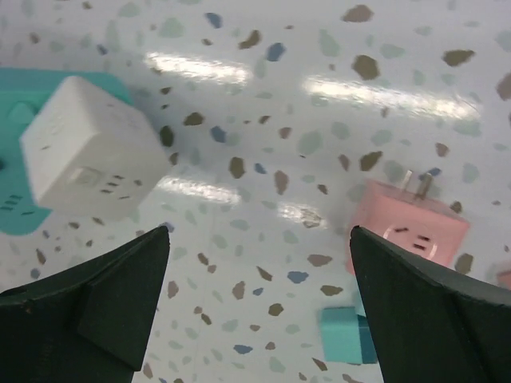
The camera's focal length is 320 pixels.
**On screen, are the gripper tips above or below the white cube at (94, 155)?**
Below.

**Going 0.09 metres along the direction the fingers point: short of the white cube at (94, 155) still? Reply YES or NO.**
NO.

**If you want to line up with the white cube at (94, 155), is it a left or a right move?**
Left.

